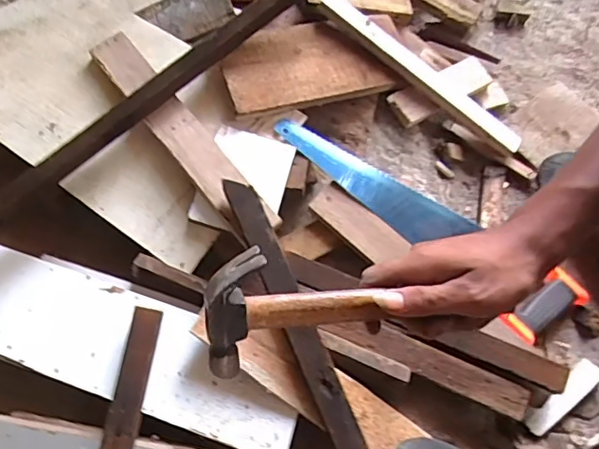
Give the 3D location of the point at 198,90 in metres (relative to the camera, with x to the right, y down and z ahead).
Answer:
(-0.131, -0.171, 0.655)

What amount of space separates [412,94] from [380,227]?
22.0 centimetres

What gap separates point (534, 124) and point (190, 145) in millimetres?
515

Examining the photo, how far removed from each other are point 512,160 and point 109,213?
0.56 metres

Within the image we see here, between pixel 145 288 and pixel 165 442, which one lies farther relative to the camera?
pixel 145 288

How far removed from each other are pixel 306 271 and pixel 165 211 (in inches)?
7.39

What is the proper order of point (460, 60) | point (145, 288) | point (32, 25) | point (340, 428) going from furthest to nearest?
point (460, 60), point (32, 25), point (145, 288), point (340, 428)

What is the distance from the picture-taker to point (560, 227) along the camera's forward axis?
393 mm

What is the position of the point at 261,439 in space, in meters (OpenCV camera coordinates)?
(-0.043, 0.226, 0.558)

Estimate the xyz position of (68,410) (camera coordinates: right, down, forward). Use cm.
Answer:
(-26.0, 20.8, 56.2)

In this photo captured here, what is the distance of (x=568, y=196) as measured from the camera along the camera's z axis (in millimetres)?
395

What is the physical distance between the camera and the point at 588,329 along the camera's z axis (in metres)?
0.72

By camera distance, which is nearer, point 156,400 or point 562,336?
point 156,400

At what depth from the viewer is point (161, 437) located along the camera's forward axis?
0.55m

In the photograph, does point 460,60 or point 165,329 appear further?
point 460,60

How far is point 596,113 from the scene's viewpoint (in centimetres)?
84.2

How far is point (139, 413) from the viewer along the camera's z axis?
1.766 feet

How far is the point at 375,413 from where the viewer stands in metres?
0.59

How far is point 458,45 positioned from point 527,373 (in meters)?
0.50

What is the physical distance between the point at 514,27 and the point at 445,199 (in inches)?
13.66

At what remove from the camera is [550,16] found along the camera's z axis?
2.992 feet

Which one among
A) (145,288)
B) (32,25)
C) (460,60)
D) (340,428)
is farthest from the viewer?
(460,60)

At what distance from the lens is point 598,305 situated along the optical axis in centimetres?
71.2
